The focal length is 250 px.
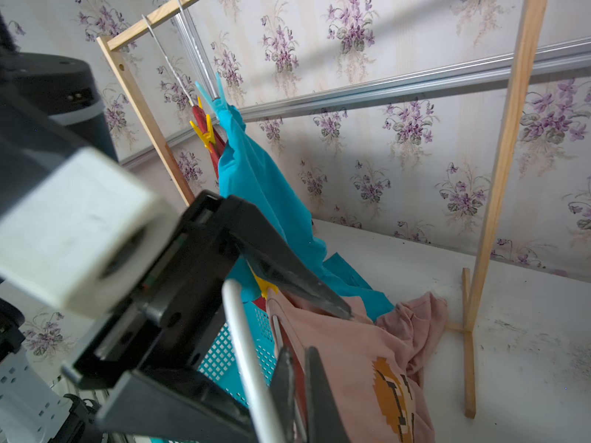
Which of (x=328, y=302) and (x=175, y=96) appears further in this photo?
(x=175, y=96)

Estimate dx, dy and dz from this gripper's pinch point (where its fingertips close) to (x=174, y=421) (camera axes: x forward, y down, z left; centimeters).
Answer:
(0.1, 2.2, 4.8)

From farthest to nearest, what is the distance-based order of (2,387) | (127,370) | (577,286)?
(577,286) > (2,387) > (127,370)

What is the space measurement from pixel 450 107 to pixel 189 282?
583 millimetres

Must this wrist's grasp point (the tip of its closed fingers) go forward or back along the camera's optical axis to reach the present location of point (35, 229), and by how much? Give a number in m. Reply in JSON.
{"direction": "back", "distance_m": 0.040}

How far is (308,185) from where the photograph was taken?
0.877m

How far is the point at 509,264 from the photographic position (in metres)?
0.578

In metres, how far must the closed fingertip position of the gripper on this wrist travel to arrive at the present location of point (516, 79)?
0.311

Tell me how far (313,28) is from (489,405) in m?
0.757

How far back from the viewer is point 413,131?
569 millimetres

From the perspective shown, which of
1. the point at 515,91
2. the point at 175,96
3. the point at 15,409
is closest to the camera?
the point at 515,91

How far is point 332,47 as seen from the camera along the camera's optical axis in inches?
22.69

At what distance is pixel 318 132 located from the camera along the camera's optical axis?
0.729 meters

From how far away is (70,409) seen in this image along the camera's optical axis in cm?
46.9

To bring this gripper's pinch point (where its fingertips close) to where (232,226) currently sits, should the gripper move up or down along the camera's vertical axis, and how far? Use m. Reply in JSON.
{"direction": "up", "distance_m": 0.048}

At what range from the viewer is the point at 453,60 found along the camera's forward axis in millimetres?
457

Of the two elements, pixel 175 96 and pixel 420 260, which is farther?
pixel 175 96

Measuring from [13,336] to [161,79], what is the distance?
0.700 metres

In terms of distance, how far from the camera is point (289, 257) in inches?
5.49

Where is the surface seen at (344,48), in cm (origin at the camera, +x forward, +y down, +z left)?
(56.1, -36.7, -11.2)

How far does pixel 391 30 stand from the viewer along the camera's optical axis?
1.611 feet

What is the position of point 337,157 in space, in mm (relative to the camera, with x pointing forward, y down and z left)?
(736, -177, -125)

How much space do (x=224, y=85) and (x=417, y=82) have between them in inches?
24.97

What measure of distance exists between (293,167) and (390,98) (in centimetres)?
39.1

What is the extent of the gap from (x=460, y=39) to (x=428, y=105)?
4.47 inches

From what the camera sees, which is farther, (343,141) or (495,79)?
(343,141)

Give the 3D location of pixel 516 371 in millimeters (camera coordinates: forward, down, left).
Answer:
(401, 228, -360)
